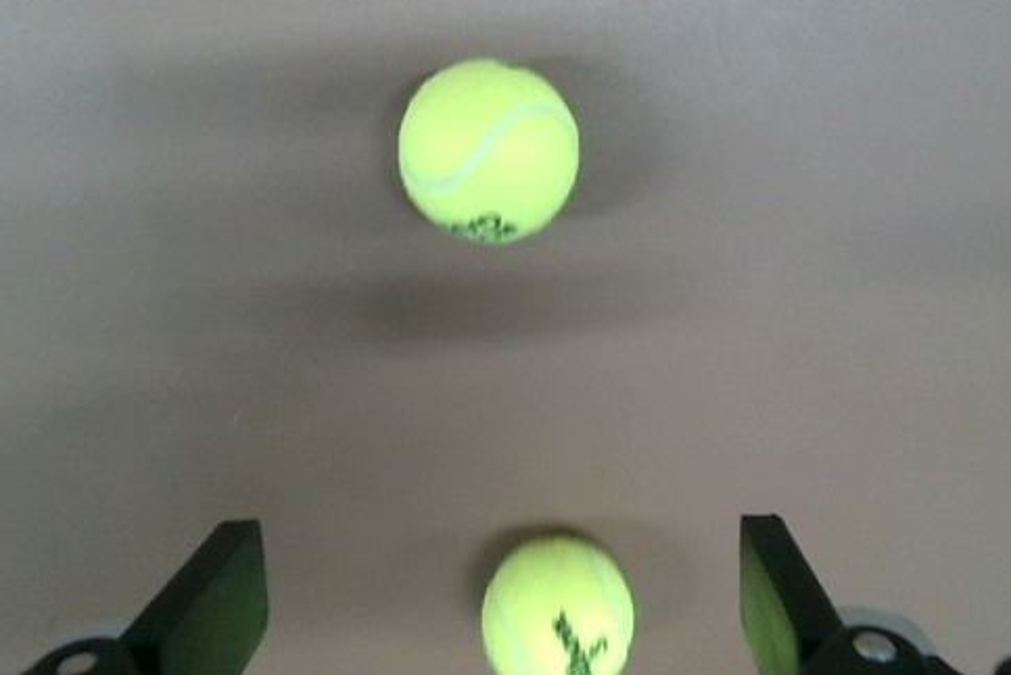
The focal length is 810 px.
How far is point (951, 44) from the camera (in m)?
0.333
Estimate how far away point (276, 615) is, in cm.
40.2
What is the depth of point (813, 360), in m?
0.370
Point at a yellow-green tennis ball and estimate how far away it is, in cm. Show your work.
Position in the image: (558, 611)
Edges: (483, 623), (633, 623)
Span in pixels = 633 − 483 = 150 px
Physical span ≈ 6.6 cm
Distance = focal length × physical span / span in pixels = 810 × 6.6 / 150 = 35.6 cm
